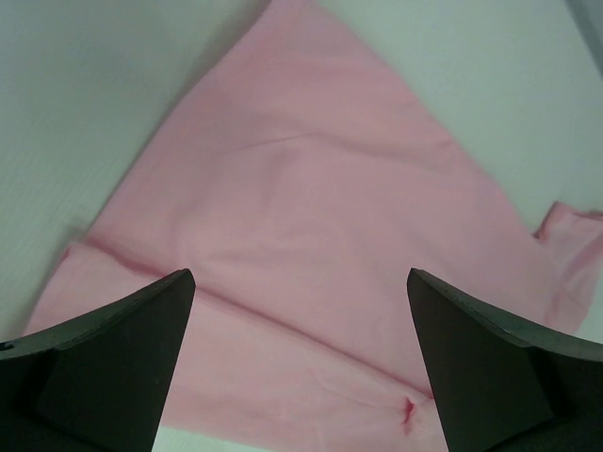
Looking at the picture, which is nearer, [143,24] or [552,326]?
[143,24]

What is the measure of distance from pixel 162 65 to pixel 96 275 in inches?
5.69

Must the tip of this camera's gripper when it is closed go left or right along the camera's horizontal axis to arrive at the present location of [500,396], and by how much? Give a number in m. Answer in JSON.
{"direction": "right", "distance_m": 0.045}

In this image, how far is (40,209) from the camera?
225 mm

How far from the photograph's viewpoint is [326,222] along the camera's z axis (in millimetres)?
301

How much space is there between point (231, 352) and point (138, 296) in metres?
0.214

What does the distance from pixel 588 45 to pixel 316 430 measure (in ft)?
1.490

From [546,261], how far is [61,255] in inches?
18.86

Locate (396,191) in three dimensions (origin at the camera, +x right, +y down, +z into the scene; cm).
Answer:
(7.9, -3.4, 31.6)

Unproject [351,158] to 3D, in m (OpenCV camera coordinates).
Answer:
(0.037, -0.057, 0.290)

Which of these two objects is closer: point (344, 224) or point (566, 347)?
point (566, 347)

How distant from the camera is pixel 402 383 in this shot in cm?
40.1

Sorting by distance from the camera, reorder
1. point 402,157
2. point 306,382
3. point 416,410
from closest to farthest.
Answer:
point 402,157 → point 306,382 → point 416,410

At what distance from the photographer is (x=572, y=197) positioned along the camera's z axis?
1.329 feet

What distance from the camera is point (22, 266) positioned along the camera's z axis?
231 mm

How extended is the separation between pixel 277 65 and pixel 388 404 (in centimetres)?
35.6

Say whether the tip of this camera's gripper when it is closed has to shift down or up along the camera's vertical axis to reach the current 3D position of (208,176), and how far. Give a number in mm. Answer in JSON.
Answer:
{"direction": "up", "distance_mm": 55}

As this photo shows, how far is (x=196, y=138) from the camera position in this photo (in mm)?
244

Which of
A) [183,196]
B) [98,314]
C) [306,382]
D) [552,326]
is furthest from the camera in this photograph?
[552,326]

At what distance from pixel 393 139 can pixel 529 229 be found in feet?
0.693

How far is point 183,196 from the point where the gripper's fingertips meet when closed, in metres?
0.138

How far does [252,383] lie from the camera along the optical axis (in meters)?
0.326

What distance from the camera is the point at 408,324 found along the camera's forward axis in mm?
376

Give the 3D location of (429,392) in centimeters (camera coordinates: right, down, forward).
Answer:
(14.5, 18.6, 42.6)

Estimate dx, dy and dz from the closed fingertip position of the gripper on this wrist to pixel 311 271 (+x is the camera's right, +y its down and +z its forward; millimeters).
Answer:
(8, 16, 162)

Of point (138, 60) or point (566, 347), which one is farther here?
point (138, 60)

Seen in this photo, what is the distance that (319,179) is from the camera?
0.938ft
